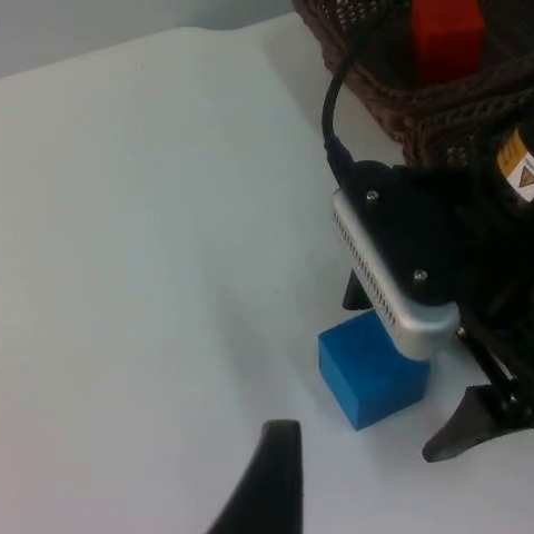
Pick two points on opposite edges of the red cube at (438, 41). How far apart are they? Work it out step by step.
True size ~ 5.5 cm
Opposite edges: (412, 41), (483, 41)
Size in pixels = 483 - 412 = 71 px
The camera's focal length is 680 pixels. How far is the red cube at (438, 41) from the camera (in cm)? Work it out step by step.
Distance from the camera = focal length * true size / size in pixels = 680 * 5.5 / 71 = 52.7 cm
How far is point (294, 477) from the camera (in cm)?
9.4
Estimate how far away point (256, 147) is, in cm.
57.9
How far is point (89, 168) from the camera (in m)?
0.579
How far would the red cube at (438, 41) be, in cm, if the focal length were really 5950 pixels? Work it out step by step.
Distance from the camera = focal length * true size / size in pixels = 5950 * 5.5 / 71 = 460.9 cm
